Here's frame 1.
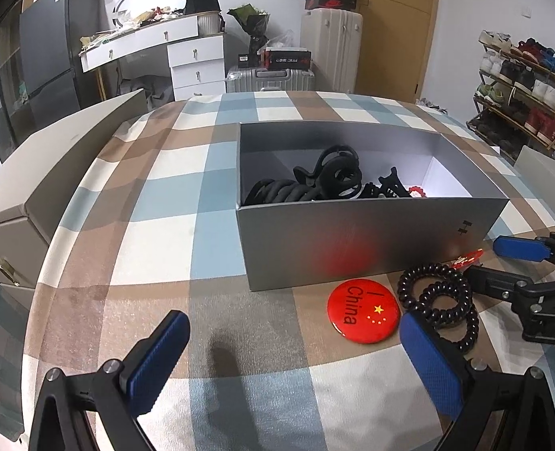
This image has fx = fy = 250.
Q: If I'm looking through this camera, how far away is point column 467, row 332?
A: about 111 mm
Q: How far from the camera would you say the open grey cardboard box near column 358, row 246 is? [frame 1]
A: about 126 mm
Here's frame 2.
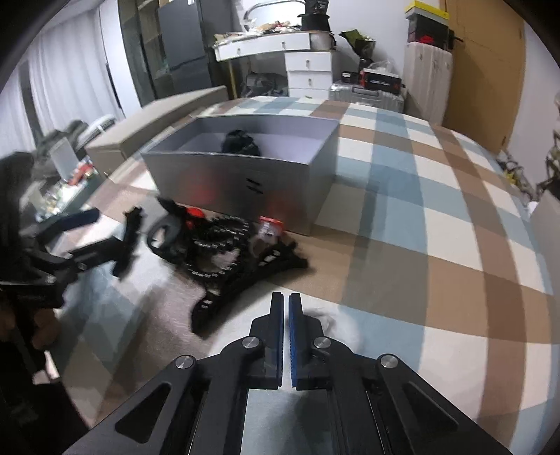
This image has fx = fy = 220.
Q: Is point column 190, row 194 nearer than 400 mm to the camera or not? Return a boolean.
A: true
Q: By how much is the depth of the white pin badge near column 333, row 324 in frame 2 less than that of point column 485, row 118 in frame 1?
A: 970 mm
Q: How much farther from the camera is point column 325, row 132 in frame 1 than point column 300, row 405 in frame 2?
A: 81 mm
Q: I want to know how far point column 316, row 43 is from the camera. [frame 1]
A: about 1188 mm
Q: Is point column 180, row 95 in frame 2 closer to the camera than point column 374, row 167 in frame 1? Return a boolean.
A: false
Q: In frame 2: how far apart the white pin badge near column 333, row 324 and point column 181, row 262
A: about 119 mm
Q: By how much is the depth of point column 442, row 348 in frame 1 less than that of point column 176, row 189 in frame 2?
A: 130 mm
